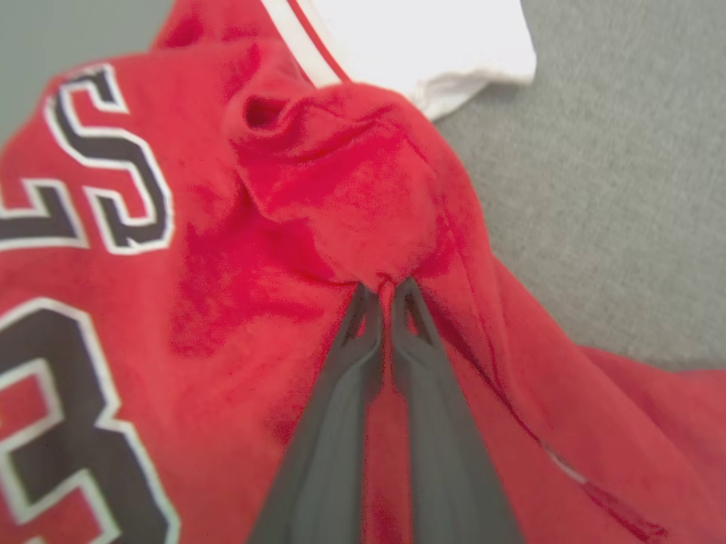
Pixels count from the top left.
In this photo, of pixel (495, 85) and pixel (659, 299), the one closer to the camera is pixel (659, 299).
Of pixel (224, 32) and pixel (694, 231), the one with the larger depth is pixel (224, 32).
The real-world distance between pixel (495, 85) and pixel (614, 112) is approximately 56 mm.
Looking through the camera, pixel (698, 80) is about 150 mm away.
